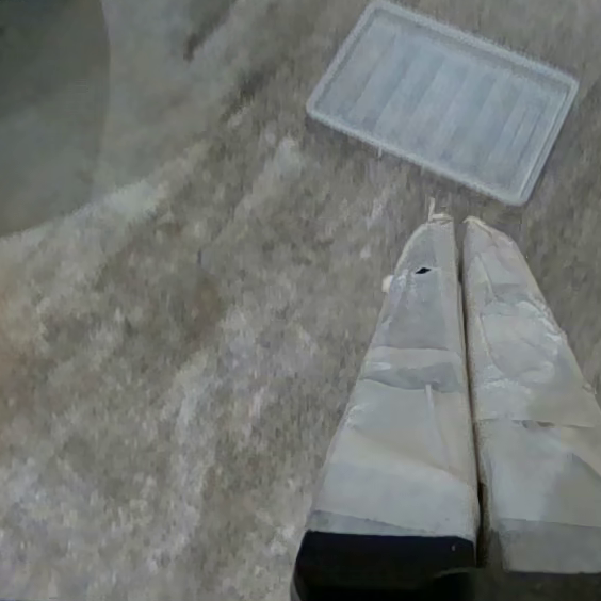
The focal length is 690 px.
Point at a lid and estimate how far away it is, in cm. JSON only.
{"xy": [444, 100], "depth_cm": 79.5}
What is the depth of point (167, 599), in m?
0.608
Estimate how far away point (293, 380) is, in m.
0.680
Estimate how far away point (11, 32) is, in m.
0.812
